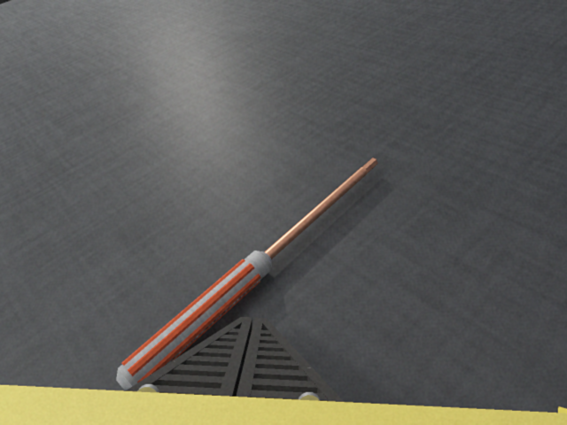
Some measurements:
(1) Need depth of the screwdriver seen at (219, 298) from the camera.
Solution: 18 cm
(2) Find the depth of point (313, 158).
Solution: 25 cm
(3) Depth of point (155, 153) minus depth of point (307, 332)?
Solution: 11 cm
(4) Between point (299, 175) and point (298, 93), which is nearer the lens?
Solution: Point (299, 175)
